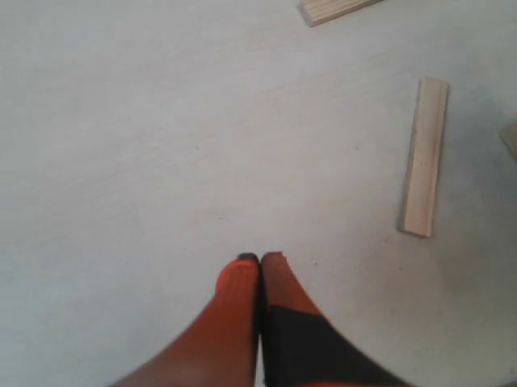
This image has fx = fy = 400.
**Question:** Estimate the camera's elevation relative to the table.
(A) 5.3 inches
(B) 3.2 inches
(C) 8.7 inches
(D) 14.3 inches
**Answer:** C

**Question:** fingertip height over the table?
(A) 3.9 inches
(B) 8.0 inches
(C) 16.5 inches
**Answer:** A

